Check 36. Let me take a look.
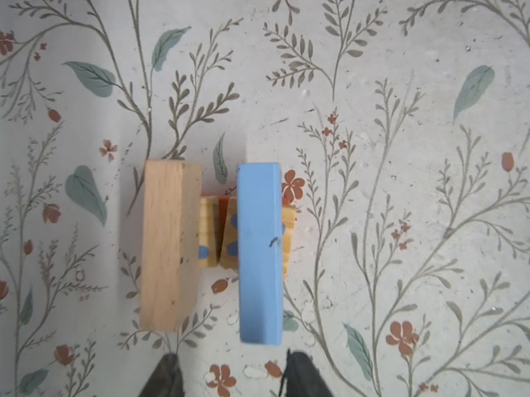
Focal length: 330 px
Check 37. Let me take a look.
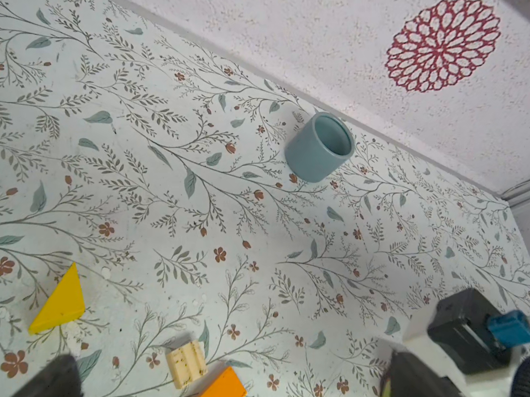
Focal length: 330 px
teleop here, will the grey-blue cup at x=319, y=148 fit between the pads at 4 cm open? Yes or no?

no

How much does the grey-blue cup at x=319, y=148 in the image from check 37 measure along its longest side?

Probably 10 cm.

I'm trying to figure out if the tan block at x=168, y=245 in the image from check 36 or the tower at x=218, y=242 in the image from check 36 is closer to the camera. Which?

The tan block is nearer the lens.

